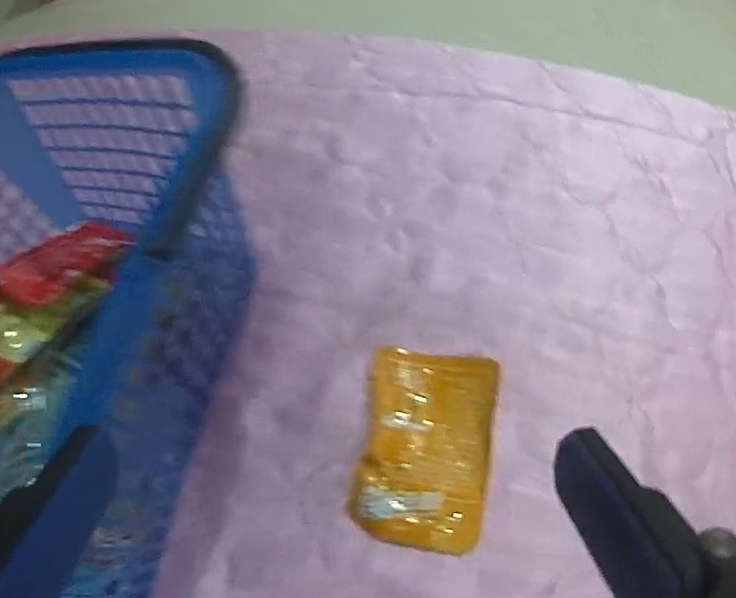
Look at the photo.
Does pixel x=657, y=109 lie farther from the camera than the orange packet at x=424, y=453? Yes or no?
yes

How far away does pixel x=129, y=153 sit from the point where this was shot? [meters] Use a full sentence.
The range from the camera to pixel x=129, y=153 is 0.234 meters.

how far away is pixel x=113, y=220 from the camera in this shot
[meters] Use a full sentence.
The depth of pixel x=113, y=220 is 0.287 meters.

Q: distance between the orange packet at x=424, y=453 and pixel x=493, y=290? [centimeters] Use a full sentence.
Between the orange packet at x=424, y=453 and pixel x=493, y=290, the distance is 8.7 centimeters.

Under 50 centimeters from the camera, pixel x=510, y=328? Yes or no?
yes

